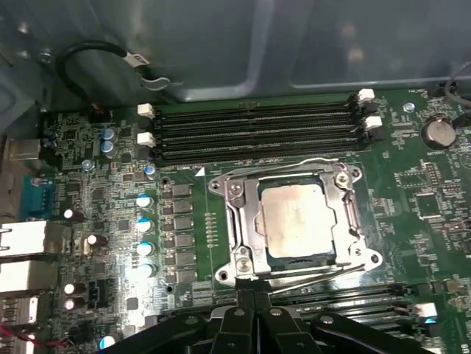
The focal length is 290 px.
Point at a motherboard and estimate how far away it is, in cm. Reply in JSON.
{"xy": [191, 221], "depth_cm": 18.2}
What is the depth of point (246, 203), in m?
0.183
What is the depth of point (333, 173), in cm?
19.1
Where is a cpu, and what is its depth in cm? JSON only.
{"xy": [296, 220], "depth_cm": 17.9}
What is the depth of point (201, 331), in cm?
10.4
